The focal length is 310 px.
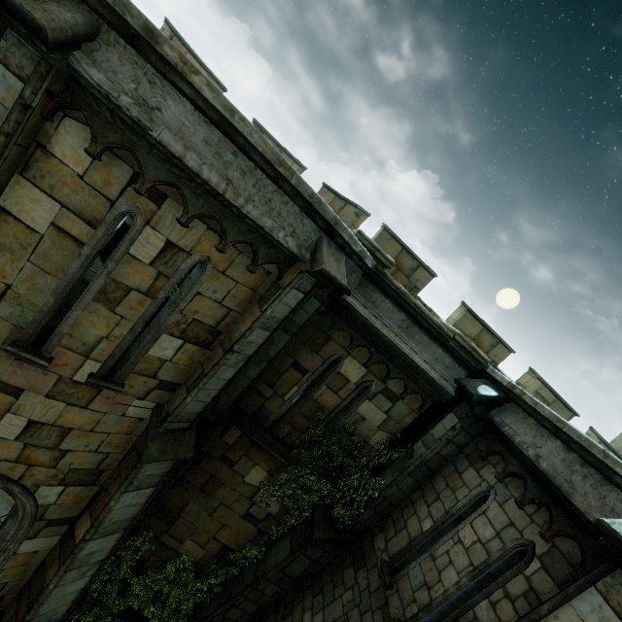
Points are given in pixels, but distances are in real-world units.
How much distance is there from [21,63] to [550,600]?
7.99 metres

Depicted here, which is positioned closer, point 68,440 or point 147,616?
point 68,440

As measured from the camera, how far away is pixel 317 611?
635cm

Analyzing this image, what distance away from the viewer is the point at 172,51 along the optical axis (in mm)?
3039

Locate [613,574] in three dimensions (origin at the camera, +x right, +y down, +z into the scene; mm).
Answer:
(3223, 2809, 3311)

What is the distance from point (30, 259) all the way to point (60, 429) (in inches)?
108

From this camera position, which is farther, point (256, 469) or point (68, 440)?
point (256, 469)

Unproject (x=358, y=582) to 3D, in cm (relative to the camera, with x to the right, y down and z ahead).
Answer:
(93, 538, 616)

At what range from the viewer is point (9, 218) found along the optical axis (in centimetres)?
371

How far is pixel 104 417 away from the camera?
5152 mm

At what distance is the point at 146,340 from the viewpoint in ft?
15.5

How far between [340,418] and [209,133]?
6197 millimetres

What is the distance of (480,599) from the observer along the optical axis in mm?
4453

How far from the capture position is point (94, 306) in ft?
13.9

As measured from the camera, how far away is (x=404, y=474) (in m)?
6.50

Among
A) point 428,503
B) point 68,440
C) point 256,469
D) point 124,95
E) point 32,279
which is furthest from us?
point 256,469

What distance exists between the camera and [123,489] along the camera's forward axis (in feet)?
17.9

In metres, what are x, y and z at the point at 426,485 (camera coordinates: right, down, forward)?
(2.40, 3.64, 6.48)

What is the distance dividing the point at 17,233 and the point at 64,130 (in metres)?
1.37

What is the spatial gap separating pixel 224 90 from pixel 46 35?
386 inches

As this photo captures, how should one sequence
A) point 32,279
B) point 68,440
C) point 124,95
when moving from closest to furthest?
point 124,95, point 32,279, point 68,440

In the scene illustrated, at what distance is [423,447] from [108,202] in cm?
702

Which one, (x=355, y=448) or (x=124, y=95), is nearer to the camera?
(x=124, y=95)
